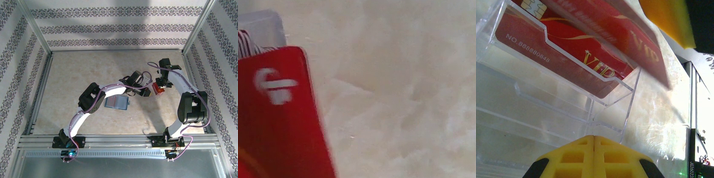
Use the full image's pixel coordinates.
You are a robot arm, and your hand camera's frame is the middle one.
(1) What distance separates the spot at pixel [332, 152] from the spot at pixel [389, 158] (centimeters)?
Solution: 3.3
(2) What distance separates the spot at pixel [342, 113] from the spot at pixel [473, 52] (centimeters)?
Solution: 8.0
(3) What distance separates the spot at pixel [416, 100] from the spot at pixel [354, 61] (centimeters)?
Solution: 4.2
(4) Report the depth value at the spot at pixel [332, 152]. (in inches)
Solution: 7.2
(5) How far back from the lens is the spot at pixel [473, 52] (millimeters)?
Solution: 190
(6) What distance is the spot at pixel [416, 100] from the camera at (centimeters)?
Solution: 18.8
